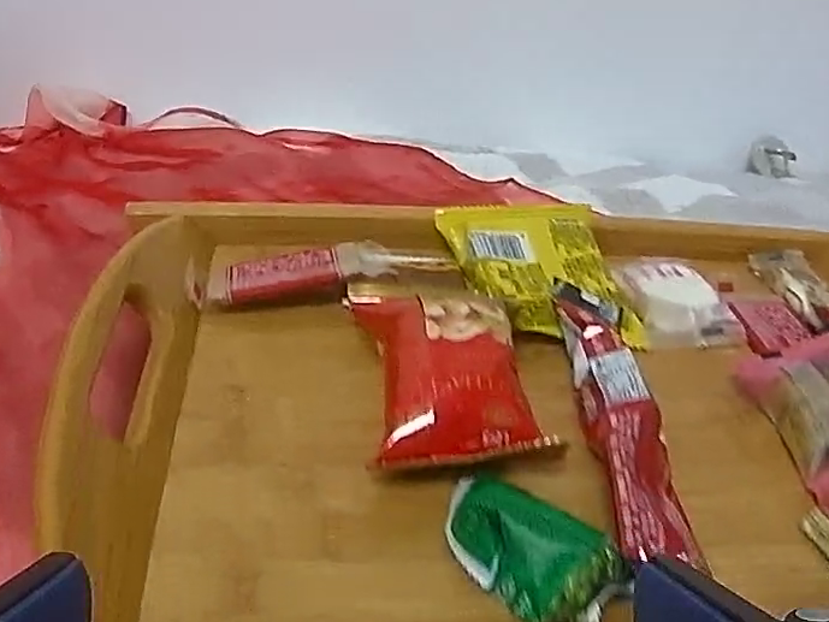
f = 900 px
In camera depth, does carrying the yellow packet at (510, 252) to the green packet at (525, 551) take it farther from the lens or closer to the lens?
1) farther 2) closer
2) closer
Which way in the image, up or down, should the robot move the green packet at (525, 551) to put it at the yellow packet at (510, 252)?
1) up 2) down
1) up
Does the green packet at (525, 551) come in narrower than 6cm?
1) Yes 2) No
1) Yes
